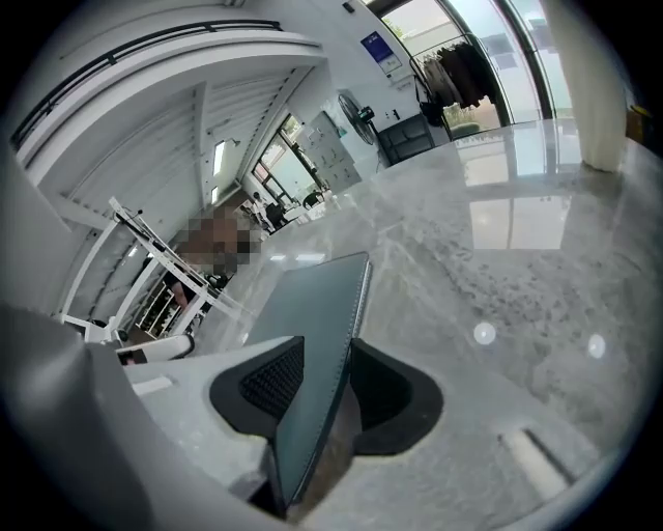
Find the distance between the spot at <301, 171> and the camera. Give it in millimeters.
Maybe 4116 millimeters.

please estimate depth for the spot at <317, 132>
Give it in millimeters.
The depth is 2354 millimeters.

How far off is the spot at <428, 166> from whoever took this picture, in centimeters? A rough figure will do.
Somewhere near 24 centimeters.

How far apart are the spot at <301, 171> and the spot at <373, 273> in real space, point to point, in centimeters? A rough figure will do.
That's roughly 481 centimeters.

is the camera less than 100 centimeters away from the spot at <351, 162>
no

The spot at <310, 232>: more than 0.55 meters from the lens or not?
no

